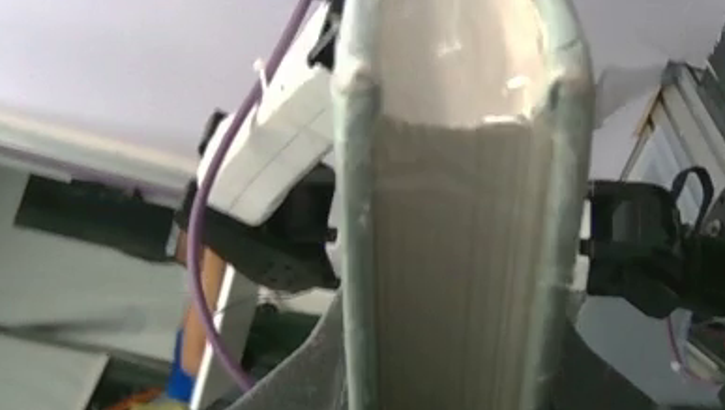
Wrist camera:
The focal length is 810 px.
Operator: In this photo, does pixel column 396, row 23 lie less than 5in from the point the shot was taken from? Yes or no?
Robot: Yes.
Operator: In this photo, does pixel column 422, row 184 lie less than 5in from the point the shot was taken from? Yes or no?
Robot: Yes.
Operator: In this photo, does pixel column 115, row 223 lie less than 29in from the point the shot was taken from? Yes or no?
Robot: No.
Operator: In this photo, does pixel column 278, row 263 lie less than 50in from the point the shot was taken from? Yes or no?
Robot: Yes.
